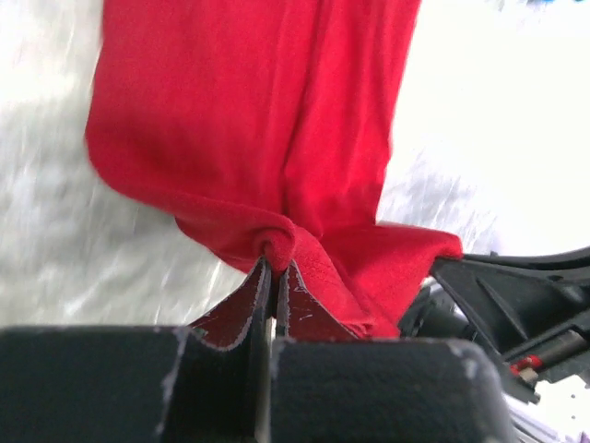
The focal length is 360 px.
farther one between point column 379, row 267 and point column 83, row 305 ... Point column 379, row 267.
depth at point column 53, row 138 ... 0.168 metres.
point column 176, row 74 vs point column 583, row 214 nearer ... Point column 176, row 74.
